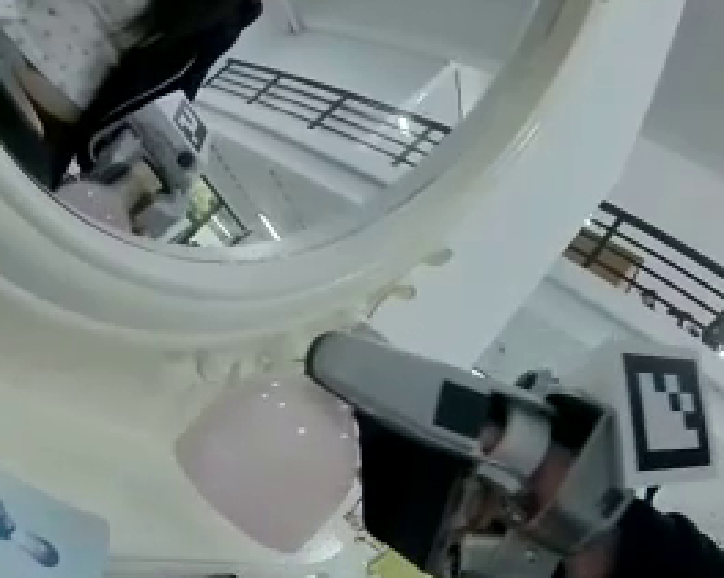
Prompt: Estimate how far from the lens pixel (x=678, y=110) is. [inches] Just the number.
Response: 152.3

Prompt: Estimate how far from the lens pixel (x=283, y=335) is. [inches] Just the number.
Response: 12.9

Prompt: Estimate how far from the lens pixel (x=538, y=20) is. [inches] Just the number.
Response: 16.7

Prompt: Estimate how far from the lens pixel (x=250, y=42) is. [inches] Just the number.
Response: 220.9

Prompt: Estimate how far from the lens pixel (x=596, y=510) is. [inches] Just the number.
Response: 5.3

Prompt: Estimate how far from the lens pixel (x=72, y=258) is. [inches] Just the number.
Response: 7.0

